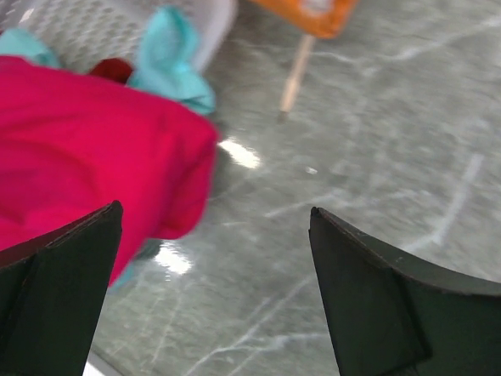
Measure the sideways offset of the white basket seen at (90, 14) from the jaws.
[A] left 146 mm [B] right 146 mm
[A] left 146 mm
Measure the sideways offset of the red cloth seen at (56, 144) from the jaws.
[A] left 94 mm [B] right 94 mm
[A] left 94 mm
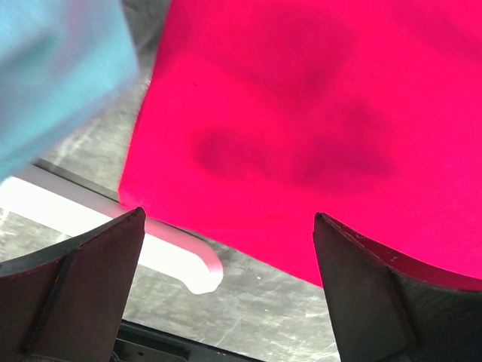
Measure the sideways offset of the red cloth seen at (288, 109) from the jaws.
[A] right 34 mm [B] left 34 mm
[A] right 34 mm
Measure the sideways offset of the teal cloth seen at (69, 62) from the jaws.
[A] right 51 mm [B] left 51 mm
[B] left 51 mm
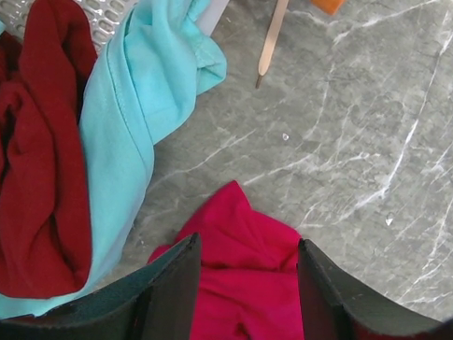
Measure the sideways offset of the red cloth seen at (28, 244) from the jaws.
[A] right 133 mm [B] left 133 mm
[B] left 133 mm
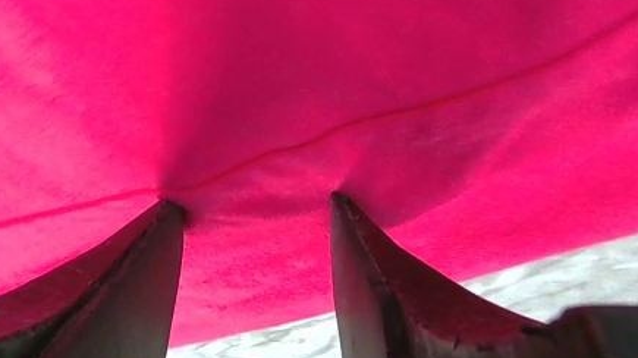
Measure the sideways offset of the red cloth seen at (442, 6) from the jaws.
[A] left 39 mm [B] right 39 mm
[B] right 39 mm
